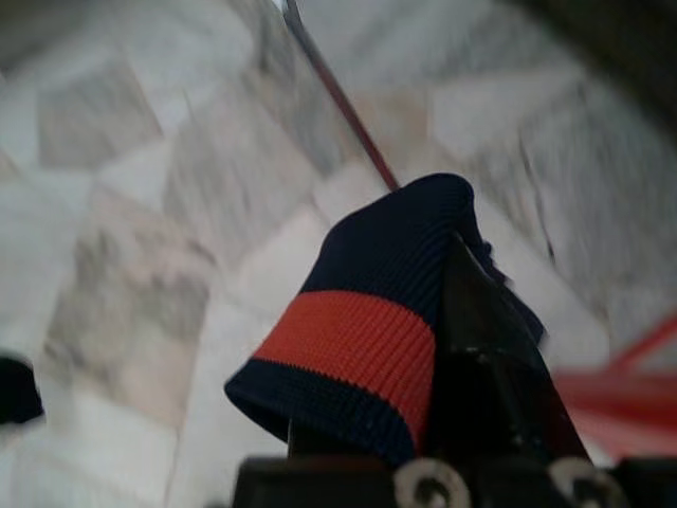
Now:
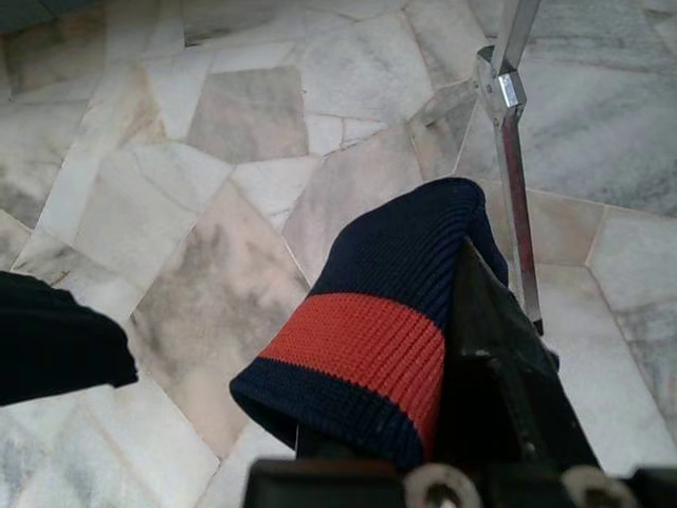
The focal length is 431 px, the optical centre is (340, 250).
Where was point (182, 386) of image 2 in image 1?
[118, 385]
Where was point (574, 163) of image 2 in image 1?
[393, 57]
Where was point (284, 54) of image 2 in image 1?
[107, 52]
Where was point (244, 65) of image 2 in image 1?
[72, 74]
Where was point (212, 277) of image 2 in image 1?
[110, 278]
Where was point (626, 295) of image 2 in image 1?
[466, 148]
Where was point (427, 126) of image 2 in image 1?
[261, 70]
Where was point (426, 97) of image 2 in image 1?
[250, 46]
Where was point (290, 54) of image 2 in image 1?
[114, 50]
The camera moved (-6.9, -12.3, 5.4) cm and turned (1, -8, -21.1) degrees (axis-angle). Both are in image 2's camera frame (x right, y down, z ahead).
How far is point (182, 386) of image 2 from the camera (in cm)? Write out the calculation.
In image 1: (118, 385)
Lens distortion: small
Corrected for the turn = (118, 385) rotated by (-1, 8, 21.1) degrees = (156, 311)
Parallax in y = 311 - 386 = -75 px
Pixels from centre = 311 - 250 = 61 px
Depth = (focal length * move down - pixels from centre * move ahead) / parallax = (431 * (-12.3) - 61 * 5.4) / (-75) = (-5301.3 - 329.4) / (-75) = -5630.7 / (-75) = 75.1 cm
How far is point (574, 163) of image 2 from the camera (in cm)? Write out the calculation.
In image 1: (393, 57)
Lens distortion: small
Corrected for the turn = (393, 57) rotated by (-1, 8, 21.1) degrees = (521, 103)
Parallax in y = 103 - 163 = -60 px
Pixels from centre = 103 - 250 = -147 px
Depth = (focal length * move down - pixels from centre * move ahead) / parallax = (431 * (-12.3) - (-147) * 5.4) / (-60) = (-5301.3 - (-793.8)) / (-60) = -4507.5 / (-60) = 75.1 cm
